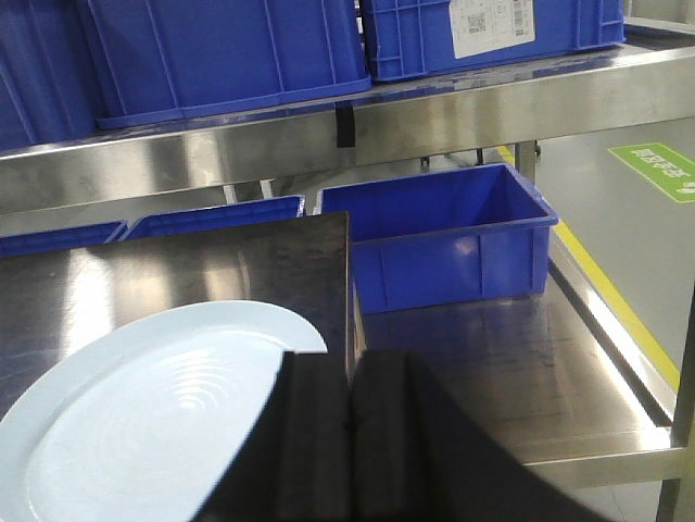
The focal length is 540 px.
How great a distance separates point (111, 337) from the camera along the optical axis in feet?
1.183

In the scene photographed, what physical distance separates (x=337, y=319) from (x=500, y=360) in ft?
2.170

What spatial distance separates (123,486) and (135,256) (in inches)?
11.99

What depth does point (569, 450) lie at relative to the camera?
0.742m

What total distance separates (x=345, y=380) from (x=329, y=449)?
1.9cm

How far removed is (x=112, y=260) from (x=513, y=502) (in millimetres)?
529

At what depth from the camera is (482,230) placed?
3.481ft

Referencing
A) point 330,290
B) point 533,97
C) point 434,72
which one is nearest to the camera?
point 330,290

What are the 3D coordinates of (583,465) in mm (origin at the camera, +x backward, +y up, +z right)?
(-729, -301, 316)

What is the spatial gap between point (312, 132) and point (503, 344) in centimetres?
64.4

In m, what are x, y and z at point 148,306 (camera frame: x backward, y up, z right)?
(-0.440, -0.052, -0.162)

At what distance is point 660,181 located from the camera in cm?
246.4

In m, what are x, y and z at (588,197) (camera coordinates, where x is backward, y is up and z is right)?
(-2.473, 0.201, 1.093)

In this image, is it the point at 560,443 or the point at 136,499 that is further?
the point at 560,443

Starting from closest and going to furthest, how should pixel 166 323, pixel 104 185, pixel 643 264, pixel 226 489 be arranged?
pixel 226 489 < pixel 166 323 < pixel 104 185 < pixel 643 264

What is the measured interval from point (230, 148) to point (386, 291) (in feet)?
2.162

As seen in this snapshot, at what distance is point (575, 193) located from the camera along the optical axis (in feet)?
8.296

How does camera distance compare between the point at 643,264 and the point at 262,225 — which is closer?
the point at 262,225

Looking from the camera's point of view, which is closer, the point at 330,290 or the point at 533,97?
the point at 330,290

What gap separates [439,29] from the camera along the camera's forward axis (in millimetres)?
675

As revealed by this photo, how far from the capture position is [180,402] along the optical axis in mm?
319

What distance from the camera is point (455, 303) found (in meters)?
1.148

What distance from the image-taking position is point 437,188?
125.8cm
